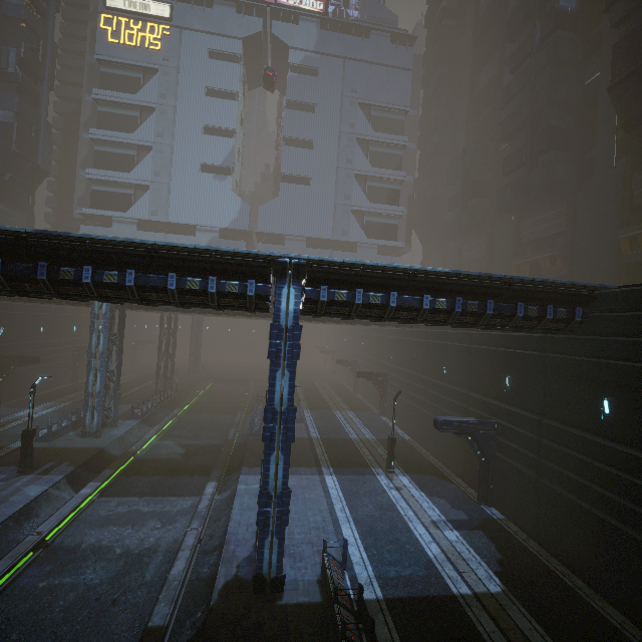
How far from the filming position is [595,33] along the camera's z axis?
1209 inches

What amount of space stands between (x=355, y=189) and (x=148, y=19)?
40.4 metres

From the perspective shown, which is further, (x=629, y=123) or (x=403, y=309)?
(x=629, y=123)

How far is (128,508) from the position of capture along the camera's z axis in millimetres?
17875

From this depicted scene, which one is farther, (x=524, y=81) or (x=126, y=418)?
(x=524, y=81)

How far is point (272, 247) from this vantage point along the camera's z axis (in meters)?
51.4

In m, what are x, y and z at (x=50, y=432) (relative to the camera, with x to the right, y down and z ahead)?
(-19.62, 8.12, 23.30)

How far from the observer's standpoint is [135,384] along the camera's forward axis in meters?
44.3

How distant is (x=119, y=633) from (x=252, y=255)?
44.8ft

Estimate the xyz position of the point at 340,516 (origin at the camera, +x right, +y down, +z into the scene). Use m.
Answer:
(1.01, 10.08, 16.58)

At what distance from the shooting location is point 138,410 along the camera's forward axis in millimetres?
30484

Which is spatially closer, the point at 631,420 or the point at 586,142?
the point at 631,420

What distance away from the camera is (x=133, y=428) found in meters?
27.8

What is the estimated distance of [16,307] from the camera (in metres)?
32.7

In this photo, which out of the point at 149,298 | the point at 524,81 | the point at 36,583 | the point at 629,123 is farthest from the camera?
the point at 524,81

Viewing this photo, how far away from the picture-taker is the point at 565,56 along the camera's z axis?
30.8m

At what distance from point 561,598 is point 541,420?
688 cm

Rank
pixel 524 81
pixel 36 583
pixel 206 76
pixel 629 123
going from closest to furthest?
1. pixel 36 583
2. pixel 629 123
3. pixel 524 81
4. pixel 206 76

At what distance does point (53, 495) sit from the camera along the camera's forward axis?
57.5 ft

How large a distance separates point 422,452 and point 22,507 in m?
25.2

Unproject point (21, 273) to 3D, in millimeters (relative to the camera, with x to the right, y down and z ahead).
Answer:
(-9773, -1555, 10477)

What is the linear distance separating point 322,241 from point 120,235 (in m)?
30.8

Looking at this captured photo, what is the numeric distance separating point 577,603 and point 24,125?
2768 inches
